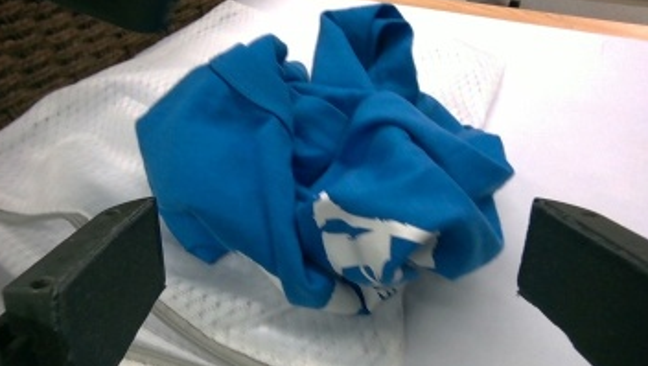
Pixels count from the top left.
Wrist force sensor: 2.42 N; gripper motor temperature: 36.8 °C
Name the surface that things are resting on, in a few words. A white tabletop
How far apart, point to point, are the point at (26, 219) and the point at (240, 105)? approx. 13.7 cm
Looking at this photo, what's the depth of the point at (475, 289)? approx. 17.9 cm
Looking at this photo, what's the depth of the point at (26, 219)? approx. 19.9 cm
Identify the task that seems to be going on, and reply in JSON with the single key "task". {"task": "handling a crumpled piece of fabric with a gripper"}
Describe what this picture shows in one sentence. A crumpled blue piece of fabric with a white print lies on white mesh material, between two dark gripper fingers.
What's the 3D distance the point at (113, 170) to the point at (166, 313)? approx. 10.9 cm
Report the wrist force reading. 2.42 N
